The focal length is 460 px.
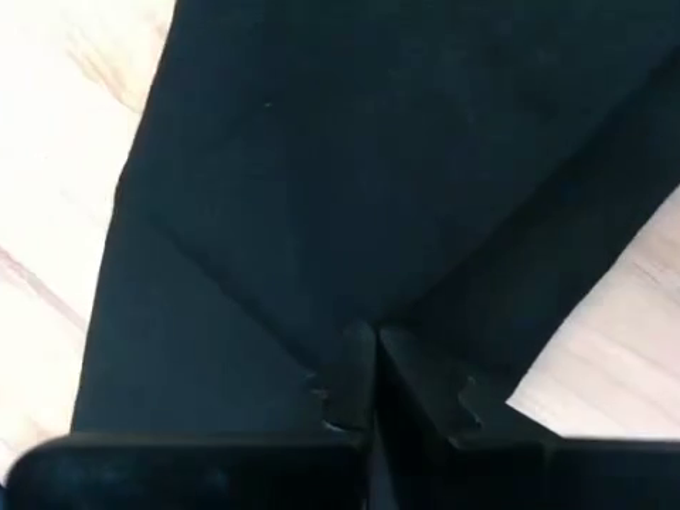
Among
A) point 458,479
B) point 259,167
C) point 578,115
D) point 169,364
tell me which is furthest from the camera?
point 169,364

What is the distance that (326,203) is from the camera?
129 mm

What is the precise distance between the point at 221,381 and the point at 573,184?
0.432ft

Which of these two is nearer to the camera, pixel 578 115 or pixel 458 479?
pixel 458 479

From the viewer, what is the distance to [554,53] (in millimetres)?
98

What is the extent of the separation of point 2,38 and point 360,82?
13.4 centimetres

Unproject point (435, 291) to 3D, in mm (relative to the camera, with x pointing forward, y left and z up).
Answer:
(124, -25, -10)

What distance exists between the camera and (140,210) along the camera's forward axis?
15.9 centimetres

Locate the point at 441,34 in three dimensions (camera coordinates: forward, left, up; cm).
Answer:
(10.5, -2.3, 5.0)

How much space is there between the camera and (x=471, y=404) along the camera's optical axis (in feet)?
0.217

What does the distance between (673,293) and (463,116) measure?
63mm

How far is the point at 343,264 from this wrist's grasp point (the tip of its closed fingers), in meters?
0.030

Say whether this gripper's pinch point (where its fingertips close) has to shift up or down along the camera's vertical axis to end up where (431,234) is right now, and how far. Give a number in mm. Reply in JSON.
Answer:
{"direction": "up", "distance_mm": 24}

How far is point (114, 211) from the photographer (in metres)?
0.165

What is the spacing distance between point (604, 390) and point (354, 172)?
0.286ft

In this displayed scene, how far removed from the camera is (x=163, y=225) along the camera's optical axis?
0.156 m

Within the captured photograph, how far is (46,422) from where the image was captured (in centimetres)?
24.1

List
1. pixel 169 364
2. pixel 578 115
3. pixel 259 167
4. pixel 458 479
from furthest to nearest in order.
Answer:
pixel 169 364, pixel 259 167, pixel 578 115, pixel 458 479

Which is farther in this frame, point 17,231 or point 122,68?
point 17,231

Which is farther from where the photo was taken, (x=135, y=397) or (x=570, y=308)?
(x=135, y=397)

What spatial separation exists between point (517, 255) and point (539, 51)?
0.152ft

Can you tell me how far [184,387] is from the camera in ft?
0.582

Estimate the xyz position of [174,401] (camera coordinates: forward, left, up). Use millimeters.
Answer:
(183, 66, -59)

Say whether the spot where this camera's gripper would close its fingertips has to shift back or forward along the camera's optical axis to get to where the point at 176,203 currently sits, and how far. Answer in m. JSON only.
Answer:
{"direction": "forward", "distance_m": 0.042}

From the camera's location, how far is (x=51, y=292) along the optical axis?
0.649ft

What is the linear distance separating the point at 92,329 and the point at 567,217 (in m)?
0.183

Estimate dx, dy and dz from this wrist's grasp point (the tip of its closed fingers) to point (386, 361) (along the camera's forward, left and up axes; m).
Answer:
(-0.024, 0.000, -0.001)
